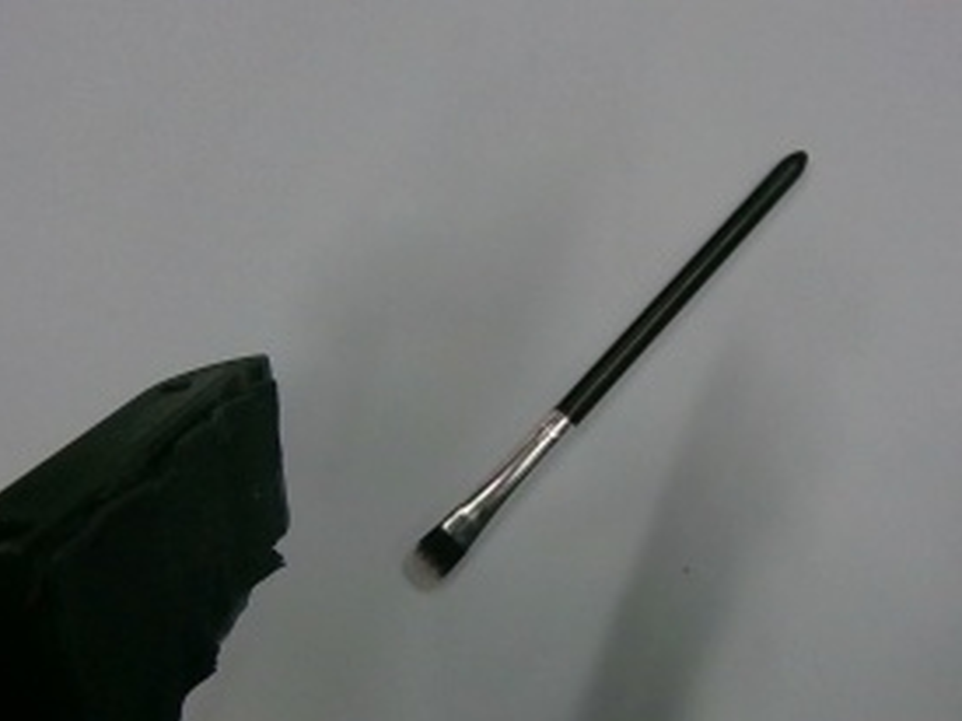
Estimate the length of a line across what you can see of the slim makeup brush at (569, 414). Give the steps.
Real size: about 15.6 cm
Opposite edges: (412, 580), (807, 164)
Apparent size = sqrt((807 - 412)^2 + (580 - 164)^2) = 574 px
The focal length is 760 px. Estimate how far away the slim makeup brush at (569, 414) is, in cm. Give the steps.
Distance = focal length * real size / apparent size = 760 * 15.6 / 574 = 20.7 cm
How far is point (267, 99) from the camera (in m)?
0.24
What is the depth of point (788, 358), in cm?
20.1
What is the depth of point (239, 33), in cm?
25.0
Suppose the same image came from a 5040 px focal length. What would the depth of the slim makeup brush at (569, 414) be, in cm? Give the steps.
Distance = focal length * real size / apparent size = 5040 * 15.6 / 574 = 137.0 cm
